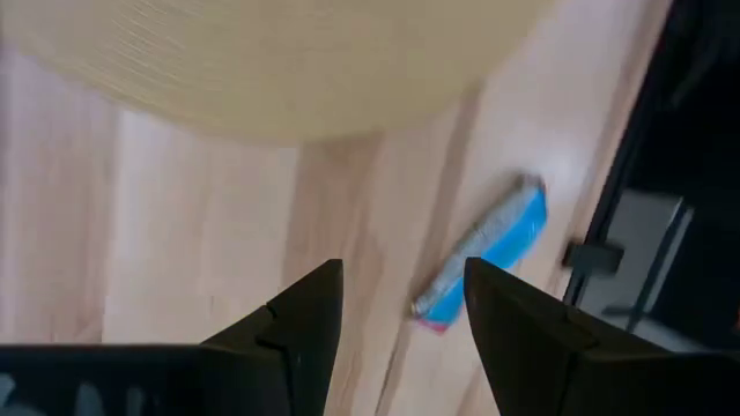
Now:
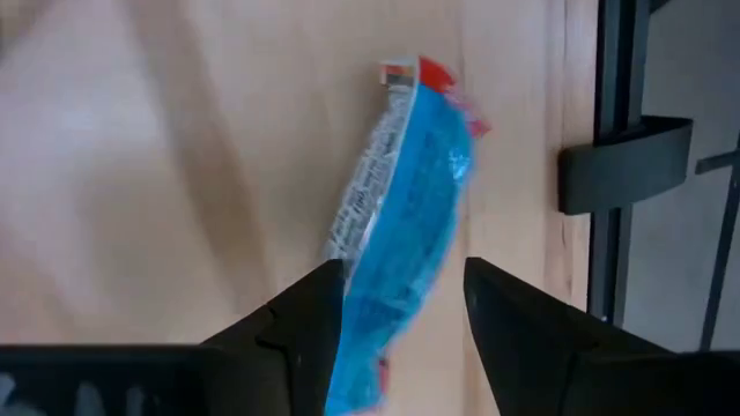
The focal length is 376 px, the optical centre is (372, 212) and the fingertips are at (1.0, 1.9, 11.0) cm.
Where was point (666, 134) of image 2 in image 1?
[610, 252]
